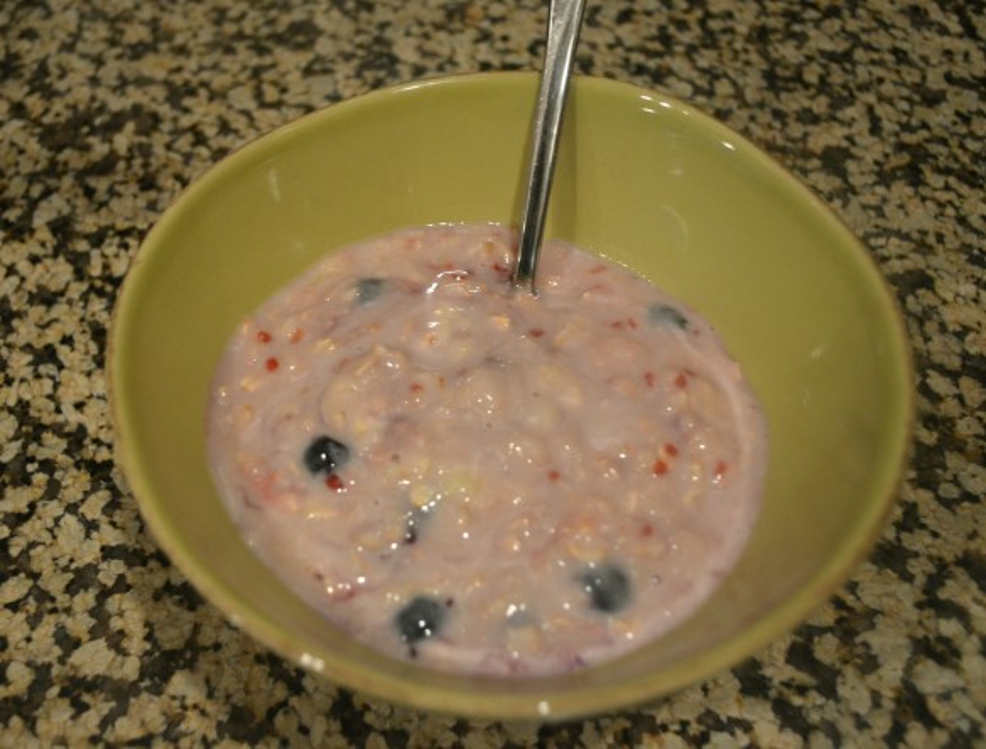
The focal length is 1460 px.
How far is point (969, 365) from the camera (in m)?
0.371
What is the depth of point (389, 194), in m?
0.358
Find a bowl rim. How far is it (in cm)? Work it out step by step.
Location: (456, 692)
Edges: (112, 402), (888, 510)
Size in the image = √((888 − 112)² + (510 − 402)²) = 783 px
True size ≈ 13.7 cm
Distance = focal length × true size / size in the image = 1460 × 13.7 / 783 = 25.5 cm
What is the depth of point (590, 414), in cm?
32.0
